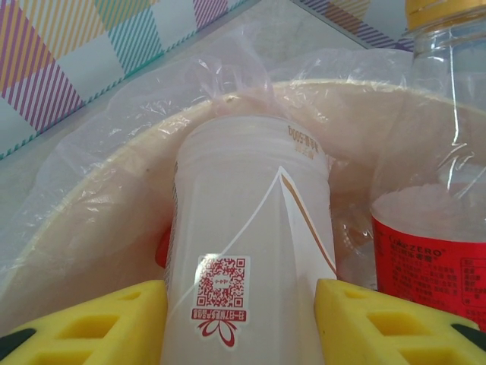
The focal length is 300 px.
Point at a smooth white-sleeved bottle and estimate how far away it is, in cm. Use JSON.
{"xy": [243, 220], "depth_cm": 9.5}
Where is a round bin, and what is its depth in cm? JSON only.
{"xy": [83, 201], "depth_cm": 11.1}
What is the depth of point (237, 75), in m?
0.128
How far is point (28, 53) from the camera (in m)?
0.396
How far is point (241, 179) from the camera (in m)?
0.101
